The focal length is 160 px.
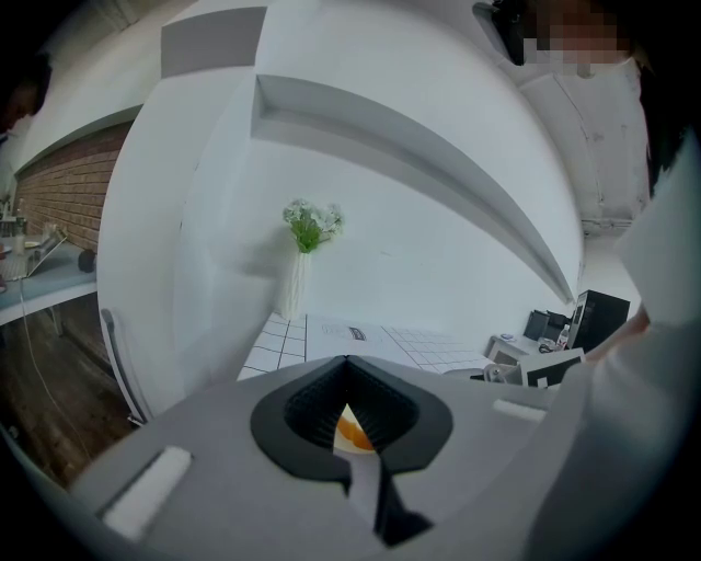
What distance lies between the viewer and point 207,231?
375 millimetres

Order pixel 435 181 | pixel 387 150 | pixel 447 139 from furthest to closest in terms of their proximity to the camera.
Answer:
1. pixel 435 181
2. pixel 387 150
3. pixel 447 139

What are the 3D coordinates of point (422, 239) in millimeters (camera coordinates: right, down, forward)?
(297, -152, 622)

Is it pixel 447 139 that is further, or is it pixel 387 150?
pixel 387 150

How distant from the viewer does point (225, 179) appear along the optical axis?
0.374 m

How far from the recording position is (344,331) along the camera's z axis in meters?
0.514

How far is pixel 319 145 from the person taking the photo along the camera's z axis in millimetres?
480

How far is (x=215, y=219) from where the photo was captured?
0.395 m

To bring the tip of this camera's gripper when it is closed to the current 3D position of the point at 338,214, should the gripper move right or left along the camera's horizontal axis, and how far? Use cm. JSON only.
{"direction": "left", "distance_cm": 3.5}

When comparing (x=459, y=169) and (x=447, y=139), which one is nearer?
(x=447, y=139)

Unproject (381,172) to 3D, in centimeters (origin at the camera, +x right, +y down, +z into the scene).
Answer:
(12.3, -38.5, 54.1)

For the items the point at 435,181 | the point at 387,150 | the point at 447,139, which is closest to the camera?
the point at 447,139

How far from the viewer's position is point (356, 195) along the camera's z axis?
540 mm

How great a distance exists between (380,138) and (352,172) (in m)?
0.193

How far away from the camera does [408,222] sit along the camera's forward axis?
597 mm

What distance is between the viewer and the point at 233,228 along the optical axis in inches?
18.70

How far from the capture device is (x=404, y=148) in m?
0.534

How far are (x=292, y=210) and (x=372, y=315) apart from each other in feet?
1.534

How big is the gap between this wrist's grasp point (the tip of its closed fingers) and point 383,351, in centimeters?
38.4

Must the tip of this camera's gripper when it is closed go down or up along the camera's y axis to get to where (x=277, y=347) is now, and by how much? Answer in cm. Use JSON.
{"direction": "down", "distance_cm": 10.2}

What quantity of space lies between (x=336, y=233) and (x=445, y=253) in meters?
0.478

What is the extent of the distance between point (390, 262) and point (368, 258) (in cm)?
9.0

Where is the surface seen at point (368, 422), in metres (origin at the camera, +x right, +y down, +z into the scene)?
(0.012, 0.083, 0.076)

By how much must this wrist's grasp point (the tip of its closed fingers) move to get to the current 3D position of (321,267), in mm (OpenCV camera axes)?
(-101, -86, 454)

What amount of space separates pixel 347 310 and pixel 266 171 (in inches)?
22.51

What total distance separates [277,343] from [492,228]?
1081mm
